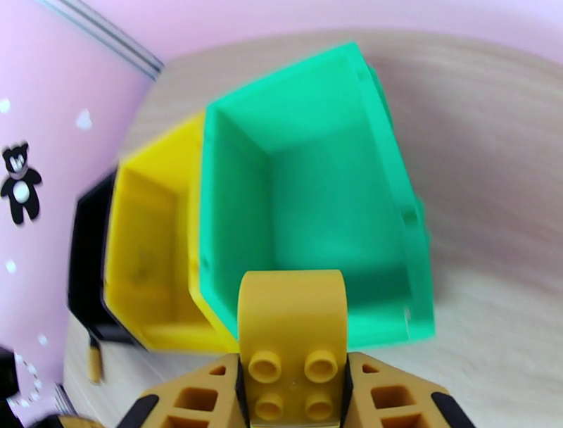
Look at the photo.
deeper object, the green bin @ (x=302, y=176) vs the yellow lego @ (x=292, y=331) ... the green bin
estimated depth of pixel (x=336, y=219) ... 216 mm
farther from lens, pixel (x=173, y=95) or pixel (x=214, y=317) ... pixel (x=173, y=95)
more distant: pixel (x=438, y=269) or pixel (x=186, y=309) ... pixel (x=186, y=309)
pixel (x=296, y=74) depth ... 181 mm
